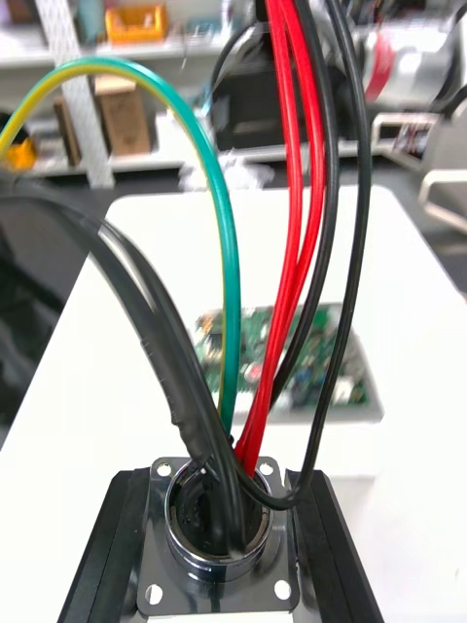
Okay, how far behind the surface at (x=413, y=530) does the surface at (x=107, y=42) sit? (in cm) Answer in JSON.
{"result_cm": 173.6}
The surface at (x=443, y=600) vs the surface at (x=239, y=529), which is nearer the lens? Answer in JSON.
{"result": "surface at (x=239, y=529)"}
Which one is farther, camera-wise: the surface at (x=175, y=525) or the surface at (x=134, y=463)? Answer in JSON.
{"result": "surface at (x=134, y=463)"}
The surface at (x=72, y=127) from the surface at (x=413, y=530), distance? (in cm) Answer in JSON.
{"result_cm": 263.7}
what is distance of the surface at (x=72, y=127) to the camera
(in cm) Answer in JSON.
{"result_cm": 233.7}
